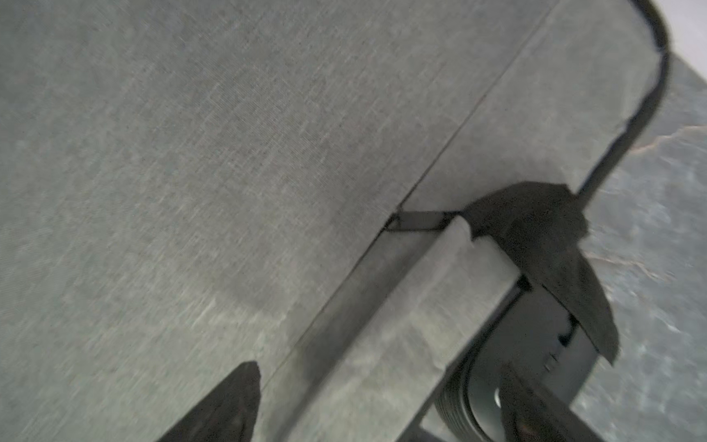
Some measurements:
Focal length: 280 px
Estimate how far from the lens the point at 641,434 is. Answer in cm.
15 cm.

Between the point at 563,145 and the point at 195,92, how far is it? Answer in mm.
171 mm.

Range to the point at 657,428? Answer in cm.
15 cm.

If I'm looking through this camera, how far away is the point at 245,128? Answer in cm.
11 cm.

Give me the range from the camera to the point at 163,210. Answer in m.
0.11 m.

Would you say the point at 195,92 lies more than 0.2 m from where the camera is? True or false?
False.

